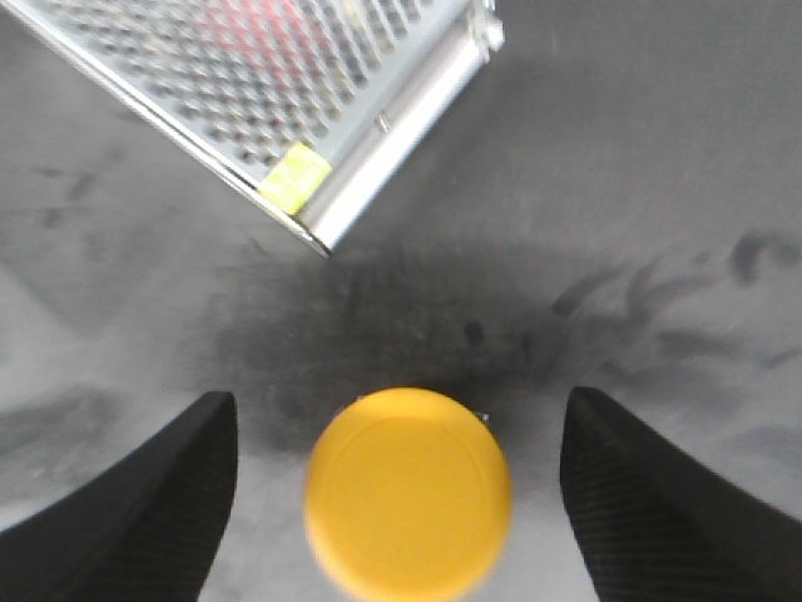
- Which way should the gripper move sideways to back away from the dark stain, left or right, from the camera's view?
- Left.
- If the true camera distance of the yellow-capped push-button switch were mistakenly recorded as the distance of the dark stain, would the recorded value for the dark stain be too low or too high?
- Too low.
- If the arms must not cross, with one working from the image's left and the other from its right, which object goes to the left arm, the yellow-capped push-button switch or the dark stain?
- The yellow-capped push-button switch.
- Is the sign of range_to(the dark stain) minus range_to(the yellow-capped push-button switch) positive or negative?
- Positive.
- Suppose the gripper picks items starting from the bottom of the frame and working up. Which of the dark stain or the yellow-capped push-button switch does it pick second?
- The dark stain.
